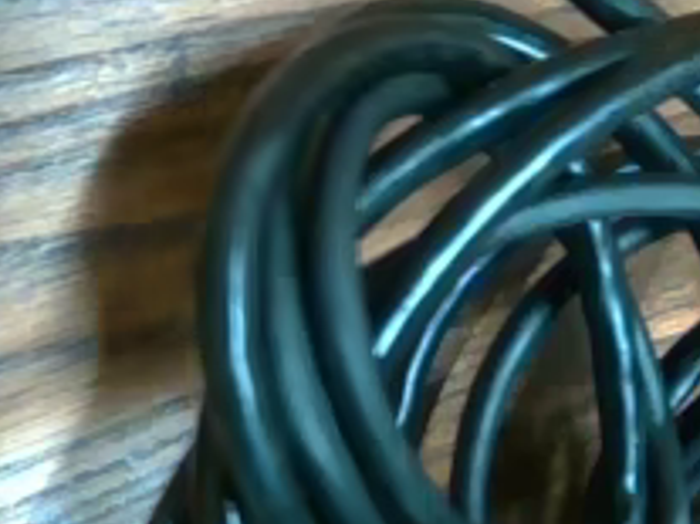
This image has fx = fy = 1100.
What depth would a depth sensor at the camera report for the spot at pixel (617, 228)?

11.1 centimetres

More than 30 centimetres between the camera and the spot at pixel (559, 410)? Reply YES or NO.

NO

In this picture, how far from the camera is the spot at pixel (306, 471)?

8.4 centimetres

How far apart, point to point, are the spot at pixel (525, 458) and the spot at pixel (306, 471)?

5.4 centimetres

